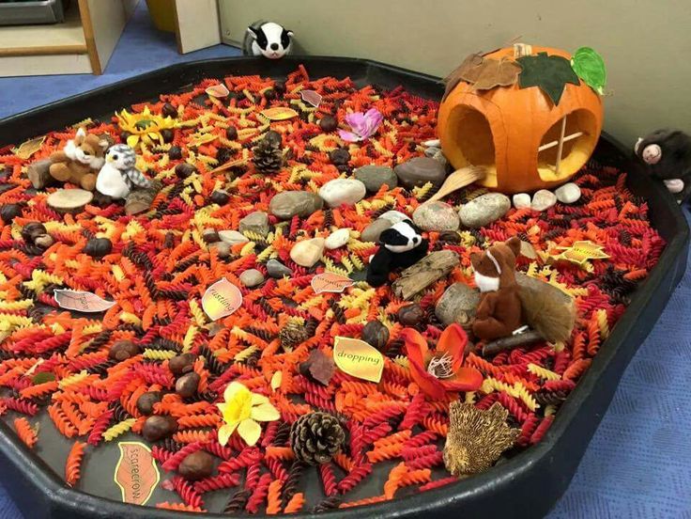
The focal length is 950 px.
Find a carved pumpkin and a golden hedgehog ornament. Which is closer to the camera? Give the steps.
Carved pumpkin: pixel (521, 130), depth ≈ 153.9 cm
Golden hedgehog ornament: pixel (476, 438), depth ≈ 115.9 cm
Depths: 115.9 < 153.9
Closer to the camera: golden hedgehog ornament
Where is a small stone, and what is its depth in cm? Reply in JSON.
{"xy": [484, 210], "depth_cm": 155.2}
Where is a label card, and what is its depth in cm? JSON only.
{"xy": [136, 473], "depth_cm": 118.5}
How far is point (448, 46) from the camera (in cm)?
198.2
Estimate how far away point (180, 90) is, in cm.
208.2
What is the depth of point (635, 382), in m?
1.347
